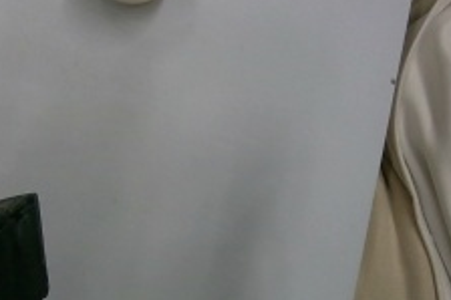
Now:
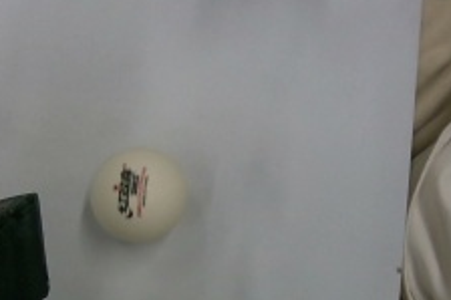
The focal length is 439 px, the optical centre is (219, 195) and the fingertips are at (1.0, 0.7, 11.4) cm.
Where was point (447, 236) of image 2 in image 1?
[444, 81]
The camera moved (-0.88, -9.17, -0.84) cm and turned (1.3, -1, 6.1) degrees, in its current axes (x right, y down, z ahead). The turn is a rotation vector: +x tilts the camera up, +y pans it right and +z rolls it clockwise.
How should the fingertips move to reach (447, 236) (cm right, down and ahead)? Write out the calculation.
Same point in image 1: (444, 81)
Lens distortion: small
Without the rotation = (444, 81) rotated by (-1.3, 1, -6.1) degrees = (439, 67)
Disparity in y = 67 - 236 = -169 px
Pixels from centre = 67 - 195 = -128 px
Depth = (focal length * move down - pixels from centre * move ahead) / disparity = (439 * (-9.17) - (-128) * (-0.84)) / (-169) = (-4025.63 - 107.52) / (-169) = -4133.15 / (-169) = 24.5 cm
Right of the camera = (x - centre x) * depth / focal length = (447 - 219) * 24.5 / 439 = 12.7 cm
Down from the camera = (y - centre y) * depth / focal length = (236 - 195) * 24.5 / 439 = 2.3 cm
From the fingertips = (right, down, depth) - fingertips = (12.7, 2.3, 24.5) - (1.0, 0.7, 11.4) = (11.7, 1.6, 13.1) cm
Between the fingers? no
